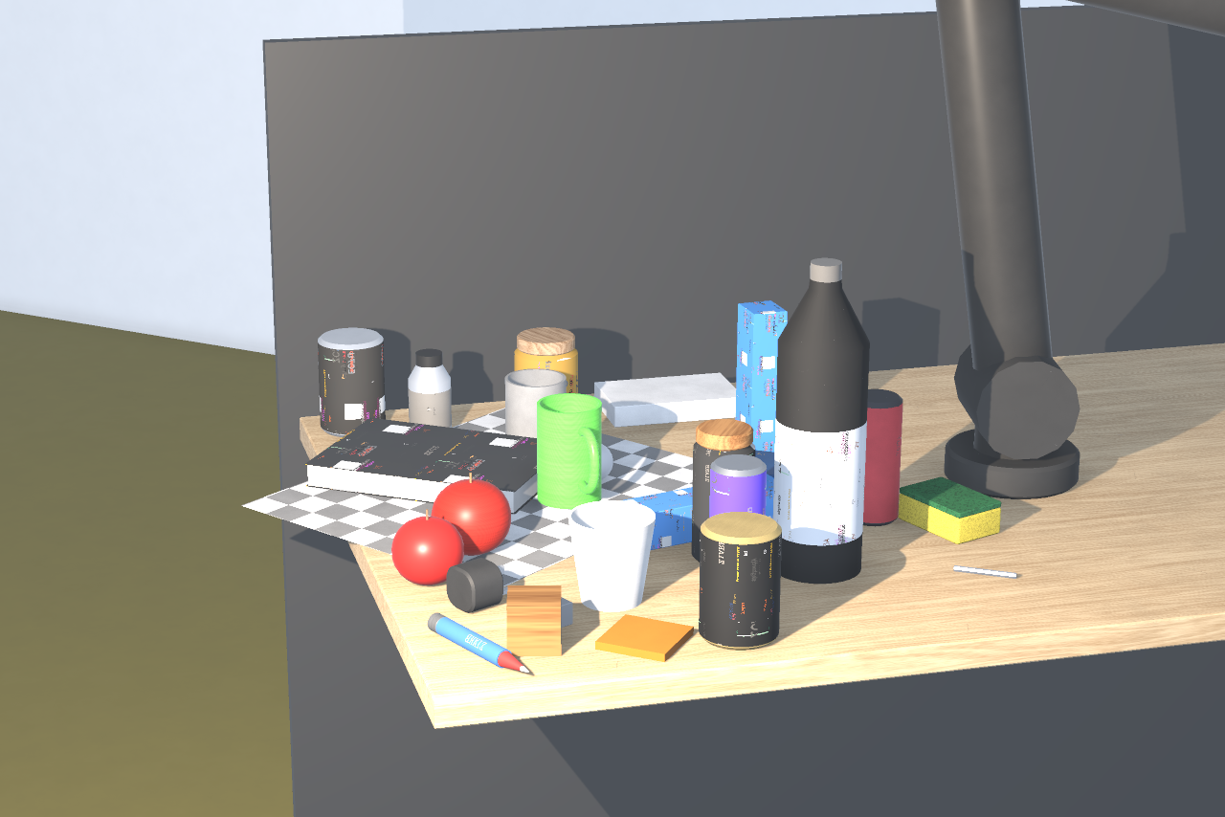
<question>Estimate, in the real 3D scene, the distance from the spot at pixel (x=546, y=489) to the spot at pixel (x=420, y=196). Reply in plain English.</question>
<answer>That's roughly 1.6ft.</answer>
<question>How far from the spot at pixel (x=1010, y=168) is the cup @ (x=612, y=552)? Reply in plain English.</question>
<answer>2.0ft or so.</answer>
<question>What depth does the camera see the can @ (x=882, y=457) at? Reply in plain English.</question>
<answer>The camera is 8.4ft from the can @ (x=882, y=457).</answer>
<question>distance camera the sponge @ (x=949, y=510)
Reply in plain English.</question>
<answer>Looks like 8.3ft.</answer>
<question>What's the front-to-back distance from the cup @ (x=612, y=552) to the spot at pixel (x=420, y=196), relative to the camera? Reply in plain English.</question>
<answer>Something like 2.1ft.</answer>
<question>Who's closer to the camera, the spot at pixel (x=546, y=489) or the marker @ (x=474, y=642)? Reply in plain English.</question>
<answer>The marker @ (x=474, y=642), by the look of it.</answer>
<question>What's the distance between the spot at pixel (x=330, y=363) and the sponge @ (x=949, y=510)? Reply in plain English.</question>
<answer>Best guess: 2.4ft.</answer>
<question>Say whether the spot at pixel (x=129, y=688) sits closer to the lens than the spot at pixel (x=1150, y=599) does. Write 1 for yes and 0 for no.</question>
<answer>0</answer>
